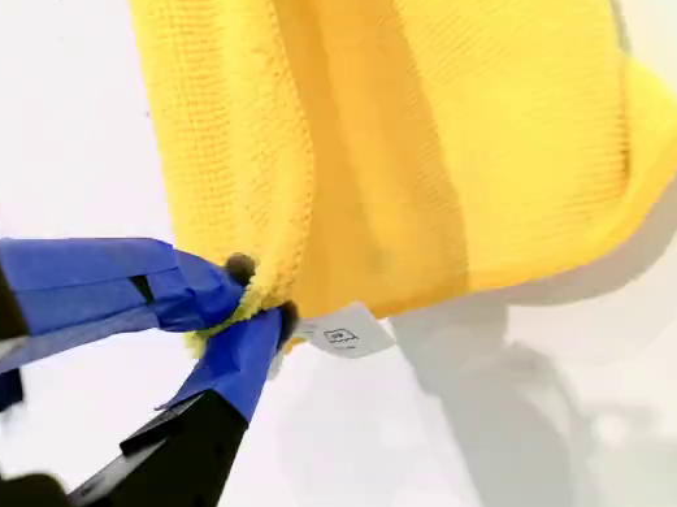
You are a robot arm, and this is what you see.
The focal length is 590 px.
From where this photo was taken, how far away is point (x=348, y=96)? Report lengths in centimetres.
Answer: roughly 19.2 centimeters
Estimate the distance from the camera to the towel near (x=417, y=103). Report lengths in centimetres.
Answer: roughly 18.4 centimeters
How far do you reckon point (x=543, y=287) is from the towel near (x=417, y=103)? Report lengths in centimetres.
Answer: roughly 6.9 centimeters
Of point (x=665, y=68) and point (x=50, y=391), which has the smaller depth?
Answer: point (x=665, y=68)
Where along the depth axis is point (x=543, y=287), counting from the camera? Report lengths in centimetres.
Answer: roughly 18.3 centimeters
